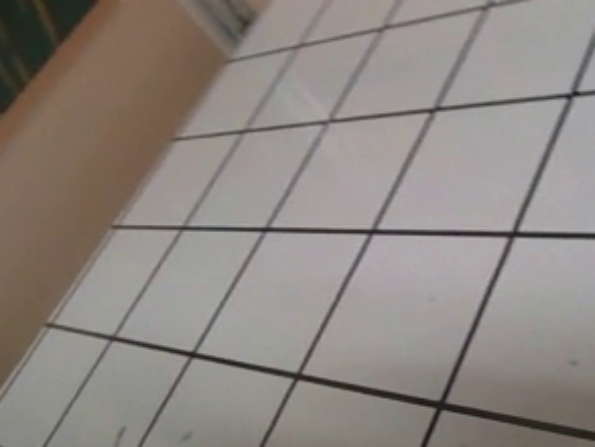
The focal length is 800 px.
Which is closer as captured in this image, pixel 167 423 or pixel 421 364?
pixel 421 364

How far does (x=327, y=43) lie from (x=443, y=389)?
389 mm

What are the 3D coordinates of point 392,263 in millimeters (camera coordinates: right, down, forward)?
(55, 23, 455)

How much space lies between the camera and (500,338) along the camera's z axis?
1.226 feet

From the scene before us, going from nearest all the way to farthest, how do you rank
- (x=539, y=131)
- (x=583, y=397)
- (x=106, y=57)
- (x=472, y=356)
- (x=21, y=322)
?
(x=583, y=397), (x=472, y=356), (x=539, y=131), (x=21, y=322), (x=106, y=57)

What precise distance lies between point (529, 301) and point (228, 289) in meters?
0.227

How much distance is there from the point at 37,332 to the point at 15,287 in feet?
0.145

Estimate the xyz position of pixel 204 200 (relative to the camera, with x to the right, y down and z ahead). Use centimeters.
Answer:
(-7.2, -1.8, 64.1)

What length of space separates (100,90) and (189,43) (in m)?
0.119

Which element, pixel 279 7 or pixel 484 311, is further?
pixel 279 7

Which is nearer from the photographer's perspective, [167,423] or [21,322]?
[167,423]

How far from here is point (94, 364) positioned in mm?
586

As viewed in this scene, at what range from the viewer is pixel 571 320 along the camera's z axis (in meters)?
0.355

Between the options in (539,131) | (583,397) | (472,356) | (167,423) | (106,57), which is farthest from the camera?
(106,57)

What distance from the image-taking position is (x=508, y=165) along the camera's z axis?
1.469 feet

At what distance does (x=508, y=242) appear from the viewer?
410 mm

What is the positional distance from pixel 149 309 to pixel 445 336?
26.3 cm

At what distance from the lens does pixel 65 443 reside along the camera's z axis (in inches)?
21.41

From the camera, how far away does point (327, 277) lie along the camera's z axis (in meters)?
0.484

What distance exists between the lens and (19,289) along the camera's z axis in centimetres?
73.1

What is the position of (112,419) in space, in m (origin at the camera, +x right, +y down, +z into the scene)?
(-0.119, 0.128, 0.529)

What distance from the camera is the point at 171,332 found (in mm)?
550

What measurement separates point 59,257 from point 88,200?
0.060 m
